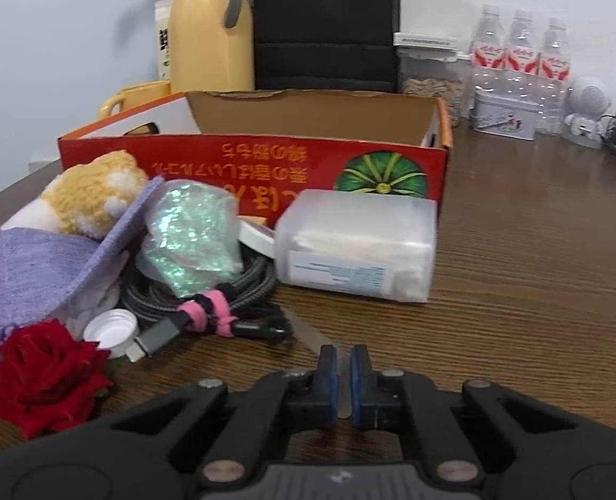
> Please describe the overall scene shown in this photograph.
A dark gripper points toward a cluttered group of objects, including a red flower, a bundled cable, a shiny translucent item and a clear plastic container. Behind them is an open red cardboard box with printed writing. Further back are a yellow jug, a black chair back and several clear bottles with red and white labels.
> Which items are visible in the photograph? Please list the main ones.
Red flower, purple fabric item, bundled cable, iridescent wrap, plastic container, red box, yellow jug, bottles
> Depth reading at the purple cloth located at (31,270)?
It's about 16.8 cm away.
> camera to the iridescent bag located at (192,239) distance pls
About 19.5 cm from the camera.
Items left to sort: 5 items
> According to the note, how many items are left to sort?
5 items
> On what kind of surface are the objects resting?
The objects are resting on a brown tabletop with a wood-grain appearance.
